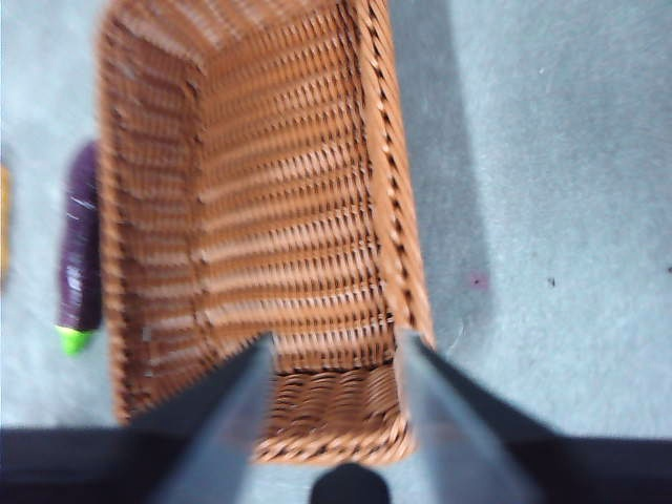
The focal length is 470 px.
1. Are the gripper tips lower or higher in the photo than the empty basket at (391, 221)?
The gripper tips are lower in the photo.
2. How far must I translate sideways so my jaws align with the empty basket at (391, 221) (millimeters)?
Maybe 21 millimeters right.
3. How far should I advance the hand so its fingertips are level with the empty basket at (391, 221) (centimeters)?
About 8.4 centimeters along the axis.
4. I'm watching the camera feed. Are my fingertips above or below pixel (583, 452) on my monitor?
In the image, the fingertips are above pixel (583, 452).
